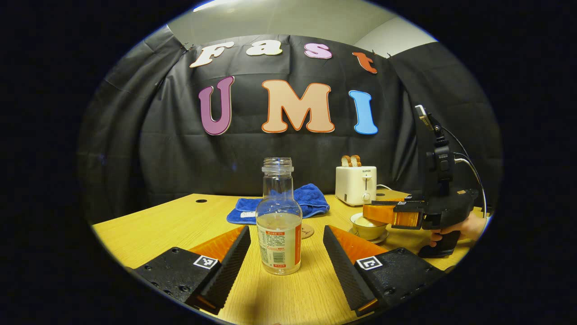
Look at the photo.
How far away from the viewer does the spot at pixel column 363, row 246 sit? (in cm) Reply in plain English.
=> Measured from the camera, the spot at pixel column 363, row 246 is 9.1 centimeters away.
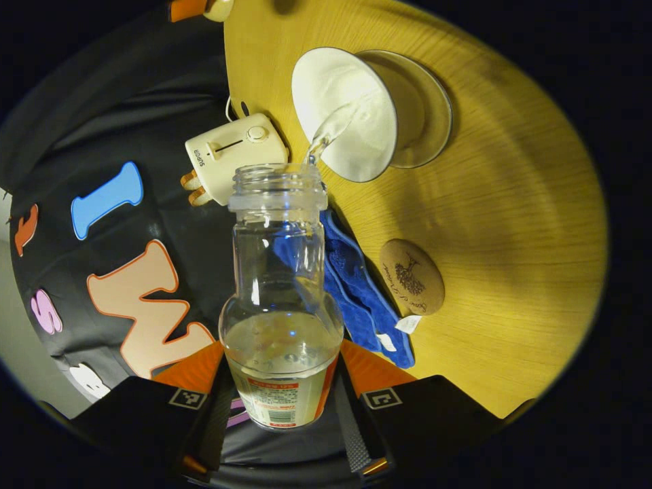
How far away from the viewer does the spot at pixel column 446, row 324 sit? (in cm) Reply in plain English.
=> Measured from the camera, the spot at pixel column 446, row 324 is 19.4 centimeters away.
